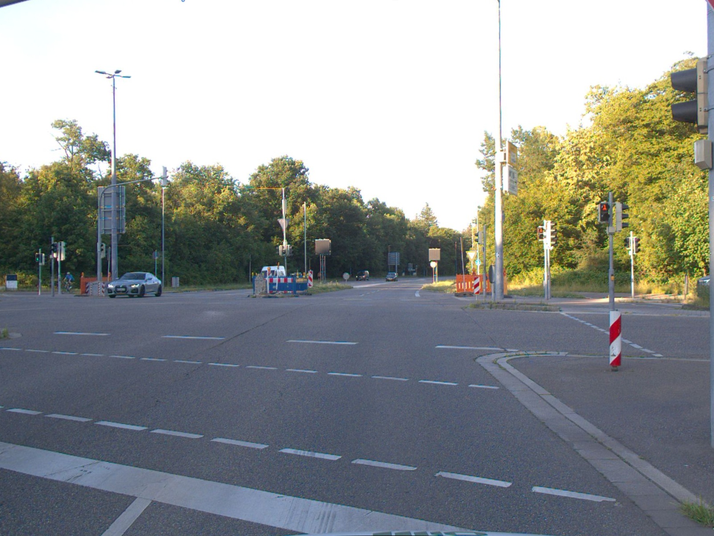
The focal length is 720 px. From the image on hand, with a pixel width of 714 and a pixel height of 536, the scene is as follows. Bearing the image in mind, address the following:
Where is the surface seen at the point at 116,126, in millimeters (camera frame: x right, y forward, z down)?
(-16490, 50245, -9275)

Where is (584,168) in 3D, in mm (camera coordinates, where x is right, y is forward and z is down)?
(20538, 64014, -8549)

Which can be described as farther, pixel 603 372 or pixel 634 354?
pixel 634 354

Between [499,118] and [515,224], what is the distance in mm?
27738

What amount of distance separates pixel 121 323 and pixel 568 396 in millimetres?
14457

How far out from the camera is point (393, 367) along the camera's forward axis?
10545 millimetres

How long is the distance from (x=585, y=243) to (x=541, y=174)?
1461 centimetres

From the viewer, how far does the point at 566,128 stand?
2596 inches

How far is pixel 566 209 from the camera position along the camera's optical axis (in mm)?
60102

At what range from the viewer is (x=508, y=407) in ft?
25.1

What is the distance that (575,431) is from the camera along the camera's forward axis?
6.68 metres

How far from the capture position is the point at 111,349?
1343 cm

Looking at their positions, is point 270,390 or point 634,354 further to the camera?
point 634,354

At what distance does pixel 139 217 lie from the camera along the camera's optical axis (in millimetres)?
79991

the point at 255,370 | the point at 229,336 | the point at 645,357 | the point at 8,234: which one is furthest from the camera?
the point at 8,234

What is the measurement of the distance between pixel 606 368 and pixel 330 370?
396 cm

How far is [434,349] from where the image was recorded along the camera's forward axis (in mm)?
12741

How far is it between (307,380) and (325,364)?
1.62m

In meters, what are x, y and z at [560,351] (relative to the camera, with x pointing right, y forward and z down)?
(3.51, 12.30, 1.37)

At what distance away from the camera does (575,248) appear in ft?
206

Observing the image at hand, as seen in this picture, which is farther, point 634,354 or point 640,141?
point 640,141

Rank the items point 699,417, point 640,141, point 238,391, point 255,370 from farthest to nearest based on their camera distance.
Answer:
1. point 640,141
2. point 255,370
3. point 238,391
4. point 699,417

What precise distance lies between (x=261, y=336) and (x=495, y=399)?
26.7 ft
